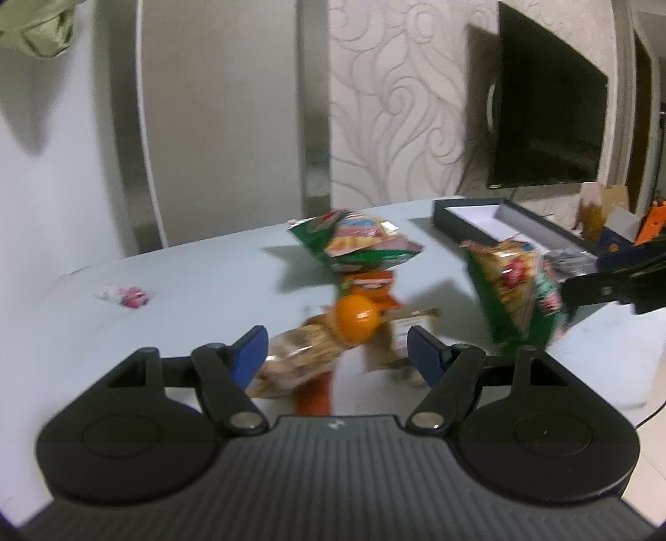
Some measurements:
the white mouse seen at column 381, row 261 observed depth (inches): Not in the image.
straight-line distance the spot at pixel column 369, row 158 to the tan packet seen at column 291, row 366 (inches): 22.1
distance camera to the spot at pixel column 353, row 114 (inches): 23.6
